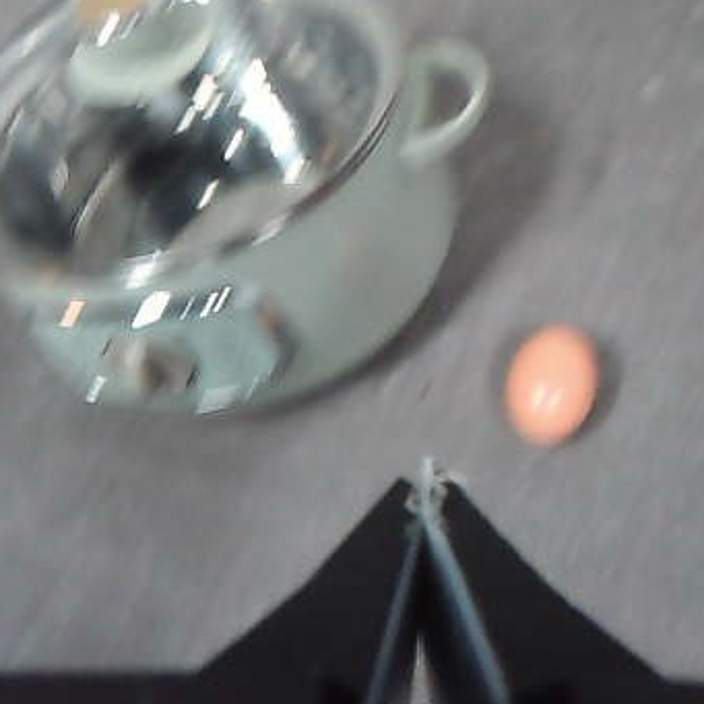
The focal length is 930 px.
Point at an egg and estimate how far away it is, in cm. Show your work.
Position in the image: (552, 385)
Endpoints: (537, 442), (566, 328)
Apparent span = √((566 − 537)² + (442 − 328)²) = 118 px
Actual span ≈ 5.7 cm
Depth = focal length × actual span / apparent span = 930 × 5.7 / 118 = 44.9 cm
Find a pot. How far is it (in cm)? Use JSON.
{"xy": [195, 172], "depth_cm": 57.3}
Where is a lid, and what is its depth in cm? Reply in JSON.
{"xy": [112, 147], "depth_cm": 54.9}
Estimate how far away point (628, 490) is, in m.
0.44
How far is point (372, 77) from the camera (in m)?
0.46
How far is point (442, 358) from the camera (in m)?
0.50
